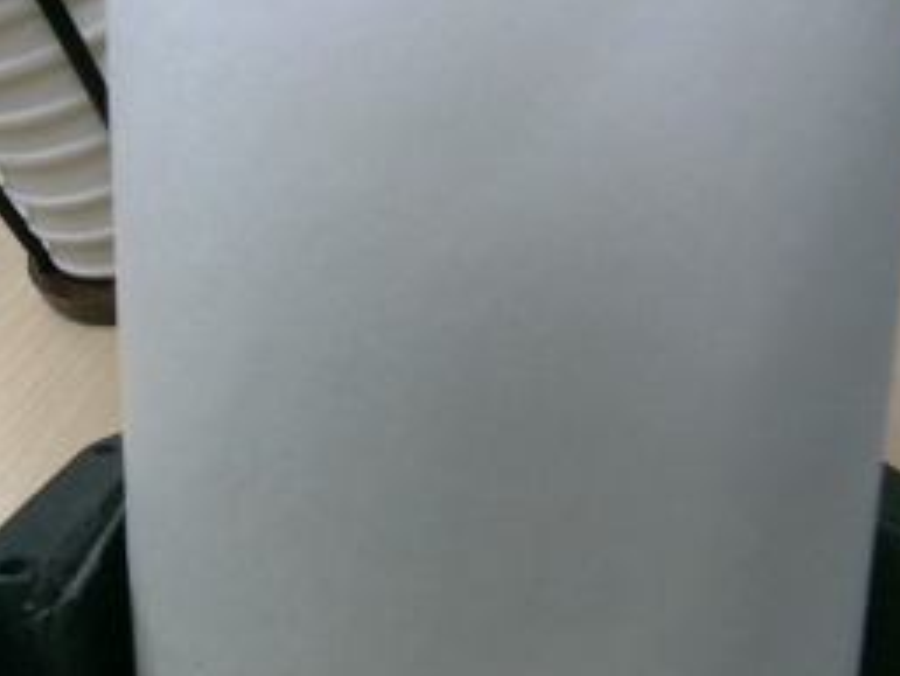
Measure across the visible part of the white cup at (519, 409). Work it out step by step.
Actual size: about 6.4 cm
Edge pixels: (124, 409), (884, 409)
Size in the image = 884 - 124 = 760 px
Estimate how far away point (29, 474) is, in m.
0.24
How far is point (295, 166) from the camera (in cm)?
5.2
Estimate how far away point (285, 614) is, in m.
0.06
